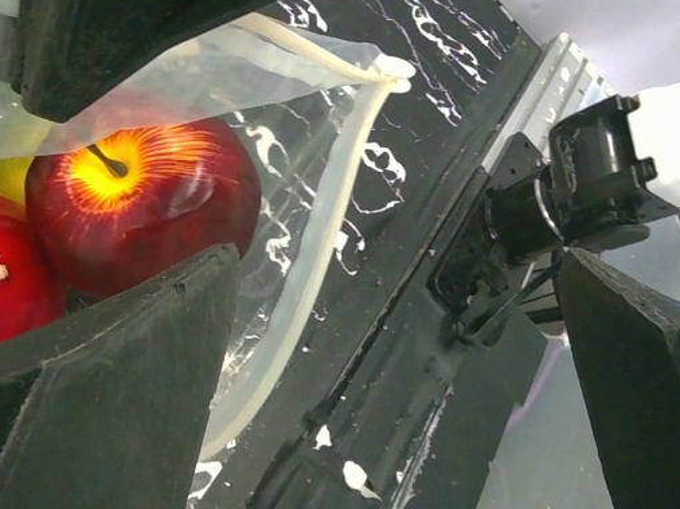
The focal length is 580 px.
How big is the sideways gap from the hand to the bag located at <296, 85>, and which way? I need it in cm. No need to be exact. Seen from the wrist camera, the bag located at <296, 85> is offset from the fingertips by 3 cm to the left.
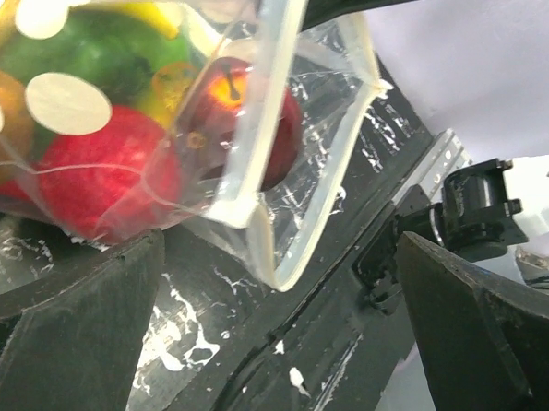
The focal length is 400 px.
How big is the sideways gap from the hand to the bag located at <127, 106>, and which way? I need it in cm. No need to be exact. Seen from the wrist camera, the bag located at <127, 106> is offset from the fingertips by 6 cm to the left.
